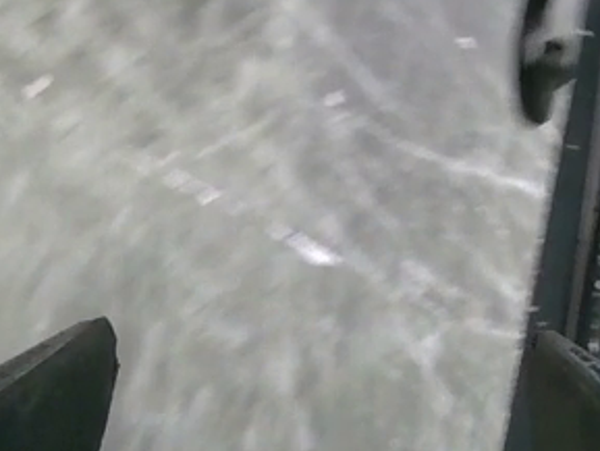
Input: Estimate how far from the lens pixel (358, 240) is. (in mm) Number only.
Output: 384
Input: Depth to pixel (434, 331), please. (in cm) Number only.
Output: 38.1
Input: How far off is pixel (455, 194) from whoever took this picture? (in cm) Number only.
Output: 42.1
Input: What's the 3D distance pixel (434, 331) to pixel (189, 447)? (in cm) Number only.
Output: 13.1
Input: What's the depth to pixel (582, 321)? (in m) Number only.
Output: 0.424
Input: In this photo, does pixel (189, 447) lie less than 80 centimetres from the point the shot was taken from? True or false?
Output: true
